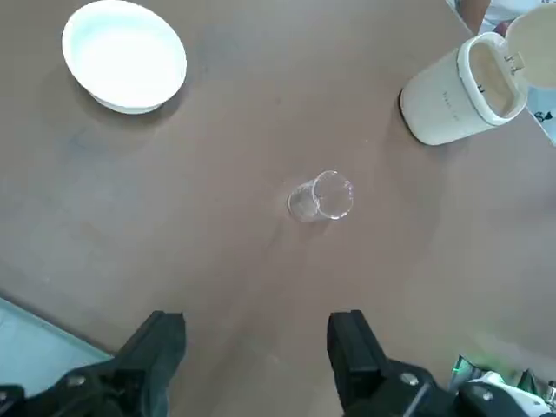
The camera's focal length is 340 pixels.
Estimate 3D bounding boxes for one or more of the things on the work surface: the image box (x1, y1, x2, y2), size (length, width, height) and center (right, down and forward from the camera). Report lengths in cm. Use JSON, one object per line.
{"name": "clear glass cup", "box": [288, 170, 354, 222], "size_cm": [11.3, 6.9, 5.6], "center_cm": [7.4, -1.6, 45.6]}

